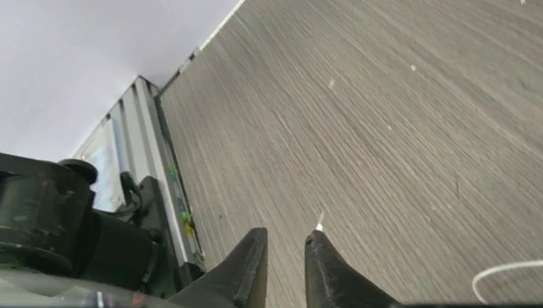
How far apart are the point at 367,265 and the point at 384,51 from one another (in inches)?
6.23

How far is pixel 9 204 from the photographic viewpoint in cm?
29.8

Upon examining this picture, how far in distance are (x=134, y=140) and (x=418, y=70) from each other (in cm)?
36.9

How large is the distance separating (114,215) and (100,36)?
0.898 ft

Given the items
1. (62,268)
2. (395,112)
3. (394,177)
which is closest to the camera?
(394,177)

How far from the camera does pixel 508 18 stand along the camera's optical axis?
0.853 ft

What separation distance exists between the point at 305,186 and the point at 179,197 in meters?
0.160

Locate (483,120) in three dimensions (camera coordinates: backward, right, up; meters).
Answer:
(-0.241, 0.120, 0.019)

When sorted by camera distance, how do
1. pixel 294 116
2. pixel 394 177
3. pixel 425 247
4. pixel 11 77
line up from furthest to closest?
pixel 11 77 → pixel 294 116 → pixel 394 177 → pixel 425 247

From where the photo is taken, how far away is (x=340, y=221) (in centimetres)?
27.8

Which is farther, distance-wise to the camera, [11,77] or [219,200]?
[11,77]

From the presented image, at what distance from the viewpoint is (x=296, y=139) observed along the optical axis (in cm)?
34.3

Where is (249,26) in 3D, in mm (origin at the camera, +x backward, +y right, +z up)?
(-474, -22, 134)

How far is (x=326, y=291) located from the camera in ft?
0.288

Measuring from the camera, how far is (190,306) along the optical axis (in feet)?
0.261

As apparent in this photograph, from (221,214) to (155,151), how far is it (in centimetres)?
16.6

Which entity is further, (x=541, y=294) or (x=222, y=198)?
(x=222, y=198)

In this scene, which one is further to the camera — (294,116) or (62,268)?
(294,116)

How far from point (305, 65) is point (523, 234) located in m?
0.229

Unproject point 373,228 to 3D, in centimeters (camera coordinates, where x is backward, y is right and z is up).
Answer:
(-25.7, 6.2, -4.5)

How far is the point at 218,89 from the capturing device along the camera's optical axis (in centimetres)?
46.1

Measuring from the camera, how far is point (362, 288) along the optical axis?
0.089m

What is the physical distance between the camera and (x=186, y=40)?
2.033 feet
